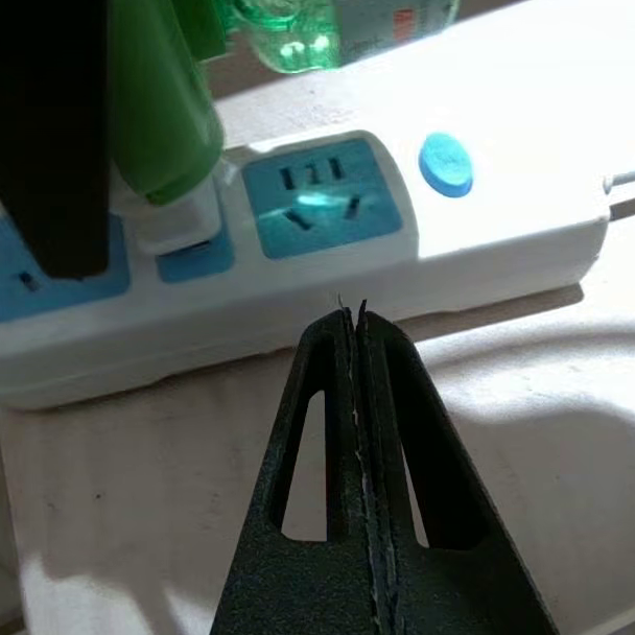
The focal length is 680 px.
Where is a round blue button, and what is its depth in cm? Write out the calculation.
Location: (445, 165)
Edges: (419, 164), (472, 164)
Apparent size = 472 - 419 = 53 px
Physical size ≈ 1.5 cm
Distance from the camera = focal length × physical size / apparent size = 680 × 1.5 / 53 = 19.2 cm
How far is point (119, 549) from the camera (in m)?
0.201
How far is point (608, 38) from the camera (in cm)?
31.8
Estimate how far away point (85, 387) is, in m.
0.209
